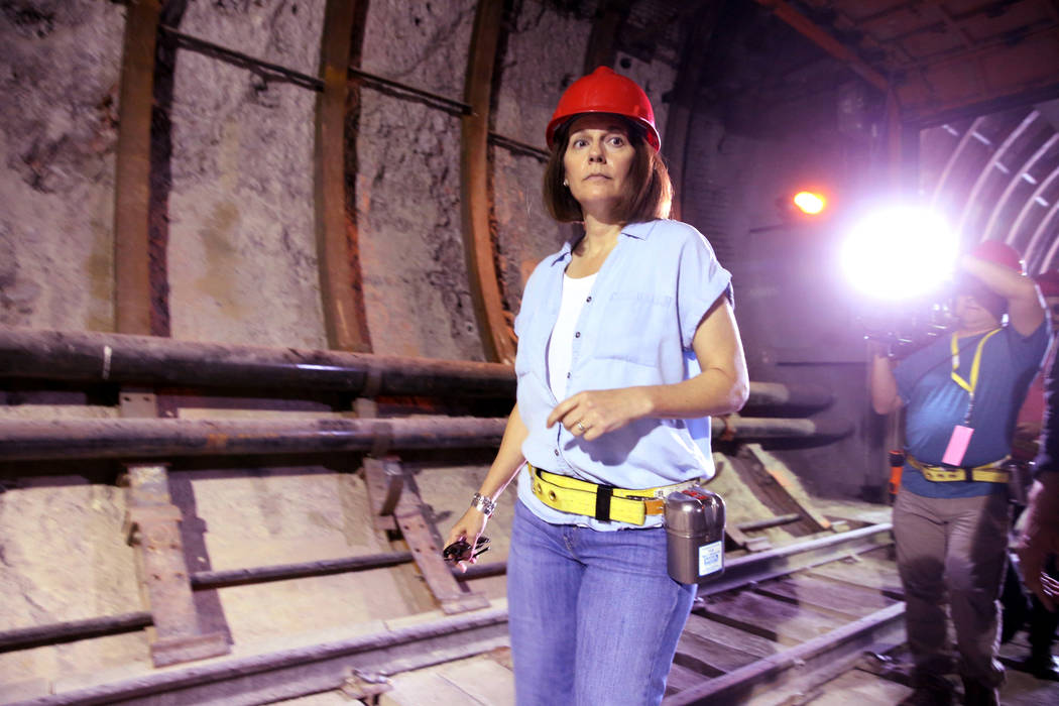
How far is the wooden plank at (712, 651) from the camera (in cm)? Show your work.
Edges: (683, 632), (757, 660)
True size ≈ 35.5 cm
Size in pixels = sqrt((757 - 683)^2 + (660 - 632)^2) = 79 px
Focal length ≈ 680 px
Distance from the camera = focal length * true size / size in pixels = 680 * 35.5 / 79 = 305.6 cm
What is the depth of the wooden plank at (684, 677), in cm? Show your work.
Edges: (666, 695), (708, 676)
True size ≈ 19.0 cm
Size in pixels = sqrt((708 - 666)^2 + (695 - 676)^2) = 46 px
Distance from the camera = focal length * true size / size in pixels = 680 * 19.0 / 46 = 280.9 cm
